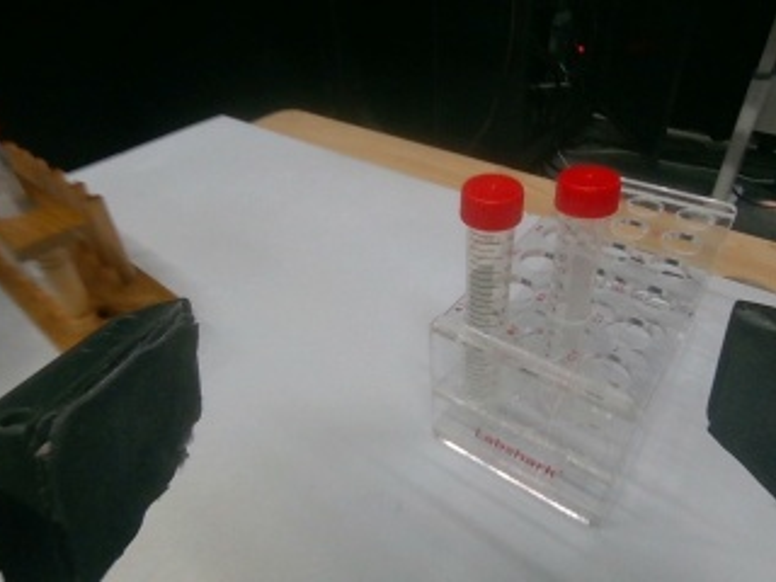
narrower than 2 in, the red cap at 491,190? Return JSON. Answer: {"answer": true}
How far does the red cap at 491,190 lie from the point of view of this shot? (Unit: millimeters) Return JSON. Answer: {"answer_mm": 171}
